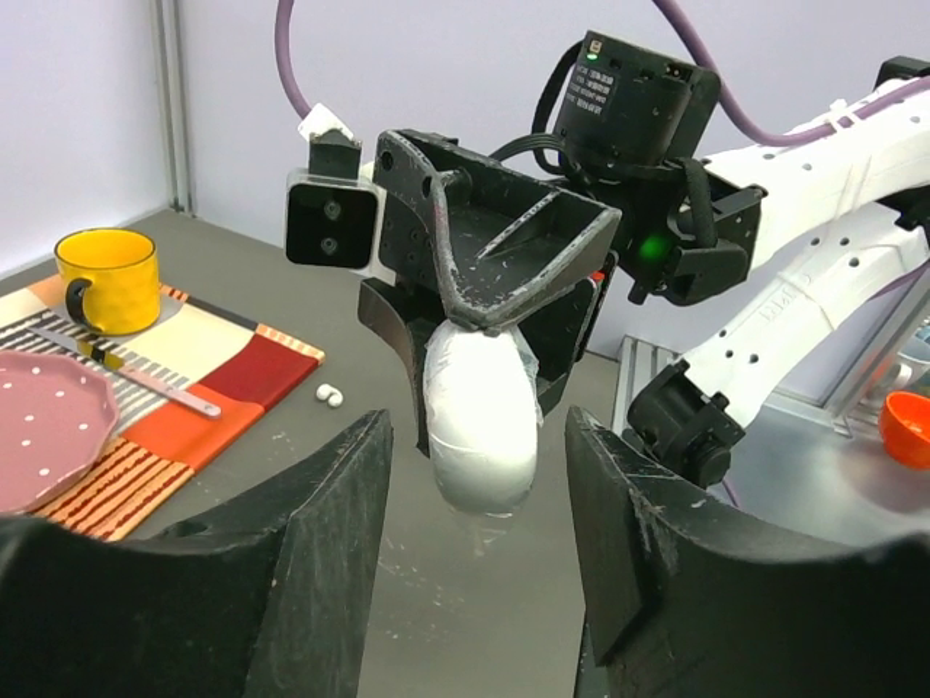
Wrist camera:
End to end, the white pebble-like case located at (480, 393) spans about 4cm.
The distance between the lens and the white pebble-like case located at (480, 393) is 12cm.
